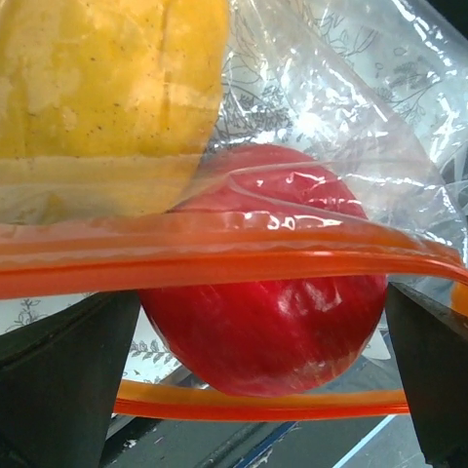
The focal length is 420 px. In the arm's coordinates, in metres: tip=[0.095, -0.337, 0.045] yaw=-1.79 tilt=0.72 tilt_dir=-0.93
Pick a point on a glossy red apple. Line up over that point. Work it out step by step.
Glossy red apple: at (268, 336)
Spot straight below the gripper: (260, 291)
Error right in the picture: about -0.014 m
Error up in the picture: about 0.003 m
Picture right, in the arm's axes = (cos(yaw), sin(yaw)) = (cos(-1.79), sin(-1.79)) = (-0.217, -0.976)
Picture up, in the arm's axes = (-sin(yaw), cos(yaw)) = (0.976, -0.217)
Move = error right * picture right + error up * picture up = -0.014 * (-0.217, -0.976) + 0.003 * (0.976, -0.217) = (0.006, 0.013) m
Goal = tip + move = (0.095, -0.337) + (0.006, 0.013) = (0.101, -0.324) m
Length of the move = sqrt(0.006^2 + 0.013^2) = 0.014 m
Lined up before moving (within 0.02 m)? 0.014 < 0.02, so yes
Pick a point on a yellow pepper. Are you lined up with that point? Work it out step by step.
Yellow pepper: at (82, 92)
Spot straight below the gripper: (260, 291)
Error right in the picture: about -0.047 m
Error up in the picture: about 0.067 m
Picture right, in the arm's axes = (cos(yaw), sin(yaw)) = (cos(-1.79), sin(-1.79)) = (-0.217, -0.976)
Picture up, in the arm's axes = (-sin(yaw), cos(yaw)) = (0.976, -0.217)
Move = error right * picture right + error up * picture up = -0.047 * (-0.217, -0.976) + 0.067 * (0.976, -0.217) = (0.076, 0.031) m
Goal = tip + move = (0.095, -0.337) + (0.076, 0.031) = (0.171, -0.306) m
Length of the move = sqrt(0.076^2 + 0.031^2) = 0.082 m
Lined up (within 0.02 m)? 0.082 >= 0.02, so no
